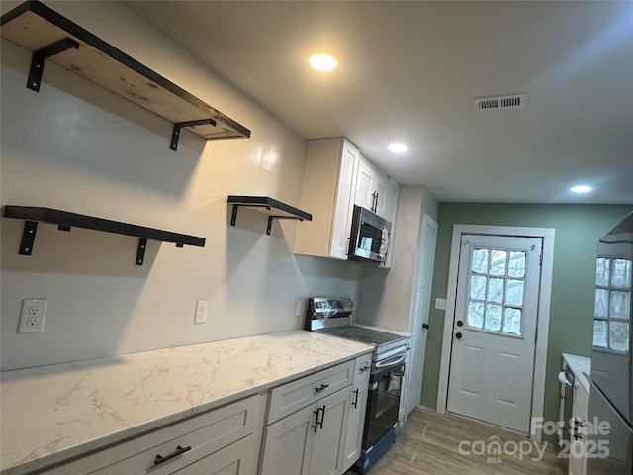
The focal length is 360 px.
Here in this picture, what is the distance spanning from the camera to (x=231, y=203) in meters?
2.06

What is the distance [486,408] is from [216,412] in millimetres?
3487

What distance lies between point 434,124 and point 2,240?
215cm

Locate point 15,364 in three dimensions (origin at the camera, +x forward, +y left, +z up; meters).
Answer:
(1.22, 1.03, -0.44)

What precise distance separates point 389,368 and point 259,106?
2.14m

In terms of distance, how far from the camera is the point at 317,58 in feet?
5.41

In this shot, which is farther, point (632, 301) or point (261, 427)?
point (261, 427)

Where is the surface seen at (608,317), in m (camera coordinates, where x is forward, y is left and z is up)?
(1.59, -1.30, -0.36)

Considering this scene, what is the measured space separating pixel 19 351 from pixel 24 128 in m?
0.77

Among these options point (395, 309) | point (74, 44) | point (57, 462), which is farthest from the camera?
point (395, 309)

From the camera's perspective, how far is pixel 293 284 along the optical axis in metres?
2.67

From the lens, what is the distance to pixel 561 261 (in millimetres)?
3633

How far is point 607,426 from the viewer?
4.55 ft

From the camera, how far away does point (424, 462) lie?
2.84 metres

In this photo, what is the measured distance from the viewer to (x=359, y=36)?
1.46 m

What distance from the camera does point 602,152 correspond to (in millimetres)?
2299

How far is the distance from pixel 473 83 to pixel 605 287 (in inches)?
45.8

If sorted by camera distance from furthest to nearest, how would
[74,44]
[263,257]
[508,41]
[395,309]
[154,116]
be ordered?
1. [395,309]
2. [263,257]
3. [154,116]
4. [508,41]
5. [74,44]

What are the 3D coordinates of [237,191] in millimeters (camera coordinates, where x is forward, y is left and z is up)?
(2121, 469, 274)

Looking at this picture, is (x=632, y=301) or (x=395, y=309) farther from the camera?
(x=395, y=309)

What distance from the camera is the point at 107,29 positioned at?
141 cm

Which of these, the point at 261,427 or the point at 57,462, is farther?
the point at 261,427

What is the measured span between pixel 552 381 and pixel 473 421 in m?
0.89
